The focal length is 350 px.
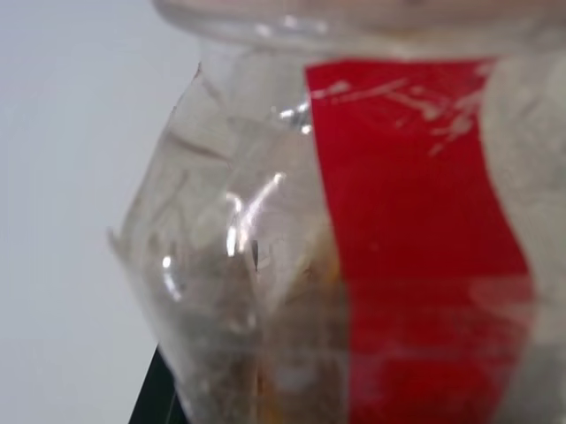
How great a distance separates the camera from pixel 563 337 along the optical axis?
6.18 inches

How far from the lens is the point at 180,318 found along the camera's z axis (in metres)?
0.179

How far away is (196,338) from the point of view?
0.171m

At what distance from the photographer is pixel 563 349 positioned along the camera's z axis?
159 mm

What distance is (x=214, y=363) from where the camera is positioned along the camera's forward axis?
0.520 feet

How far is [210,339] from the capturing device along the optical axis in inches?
6.69

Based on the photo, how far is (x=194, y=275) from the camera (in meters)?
0.189

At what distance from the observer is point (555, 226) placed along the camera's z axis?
0.750 feet

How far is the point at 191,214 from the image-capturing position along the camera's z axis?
0.677 feet
